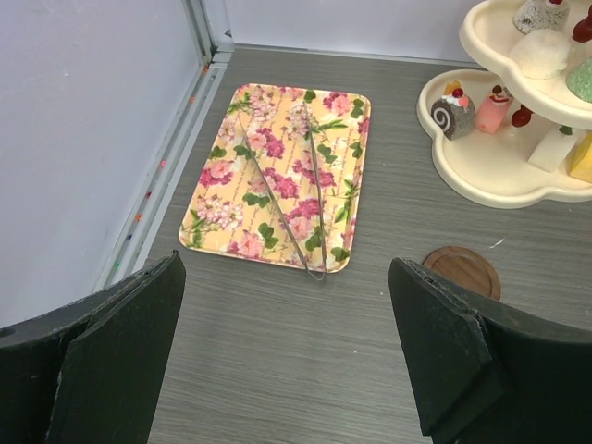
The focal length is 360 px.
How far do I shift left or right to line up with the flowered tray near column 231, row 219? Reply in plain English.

For the flowered tray near column 231, row 219: 7.9 cm left.

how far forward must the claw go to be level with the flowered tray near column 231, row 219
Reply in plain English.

22.4 cm more.

